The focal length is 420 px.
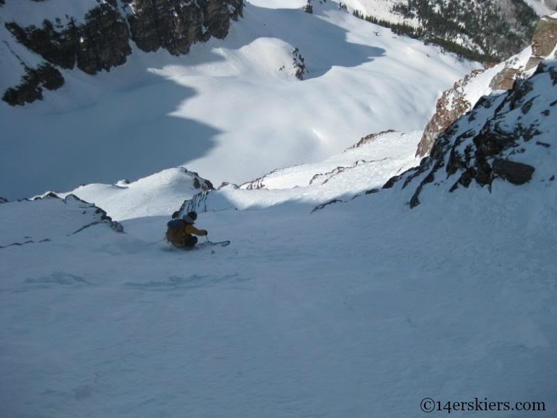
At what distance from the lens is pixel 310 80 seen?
61.6 meters

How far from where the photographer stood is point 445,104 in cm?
1911

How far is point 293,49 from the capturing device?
65438mm

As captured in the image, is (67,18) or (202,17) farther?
(202,17)

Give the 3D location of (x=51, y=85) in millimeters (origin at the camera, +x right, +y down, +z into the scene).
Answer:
(-26726, -14574, 49844)

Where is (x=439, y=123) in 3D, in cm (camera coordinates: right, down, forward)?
(707, -374, 1855)

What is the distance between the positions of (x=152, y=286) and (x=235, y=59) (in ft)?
198

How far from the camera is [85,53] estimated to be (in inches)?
2128

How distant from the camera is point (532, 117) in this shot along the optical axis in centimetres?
867

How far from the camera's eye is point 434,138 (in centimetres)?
1761

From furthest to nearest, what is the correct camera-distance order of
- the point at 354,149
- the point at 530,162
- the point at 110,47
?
the point at 110,47 → the point at 354,149 → the point at 530,162

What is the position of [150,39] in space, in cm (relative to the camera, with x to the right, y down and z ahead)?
(-1817, -2398, 5978)

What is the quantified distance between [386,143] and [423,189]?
18.9 meters

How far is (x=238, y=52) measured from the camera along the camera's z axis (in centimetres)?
6378

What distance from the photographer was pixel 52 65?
5050cm

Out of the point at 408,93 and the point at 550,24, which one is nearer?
the point at 550,24

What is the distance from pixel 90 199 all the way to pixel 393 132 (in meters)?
21.9

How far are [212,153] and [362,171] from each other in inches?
1004

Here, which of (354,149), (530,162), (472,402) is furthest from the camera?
(354,149)

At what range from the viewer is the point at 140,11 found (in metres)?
57.6

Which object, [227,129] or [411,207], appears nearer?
[411,207]

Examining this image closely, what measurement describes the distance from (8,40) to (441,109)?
4949 centimetres

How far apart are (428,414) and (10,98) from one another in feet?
178
